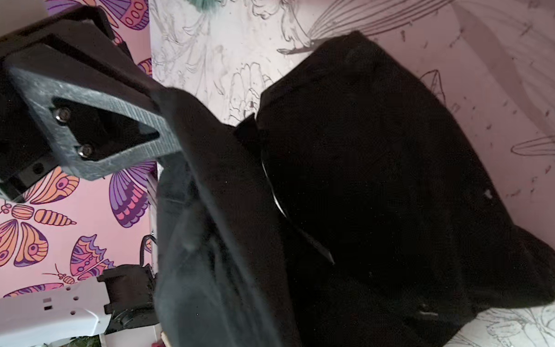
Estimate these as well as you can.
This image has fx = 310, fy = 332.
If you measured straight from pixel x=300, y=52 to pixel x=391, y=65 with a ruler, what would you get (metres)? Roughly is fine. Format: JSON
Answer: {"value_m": 0.10}
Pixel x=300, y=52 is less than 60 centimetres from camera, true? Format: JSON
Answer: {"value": true}
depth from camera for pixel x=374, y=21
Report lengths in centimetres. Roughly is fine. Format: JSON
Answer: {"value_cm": 20}
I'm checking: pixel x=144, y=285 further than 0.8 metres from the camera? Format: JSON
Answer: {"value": false}
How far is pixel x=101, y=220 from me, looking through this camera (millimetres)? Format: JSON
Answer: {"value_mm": 765}
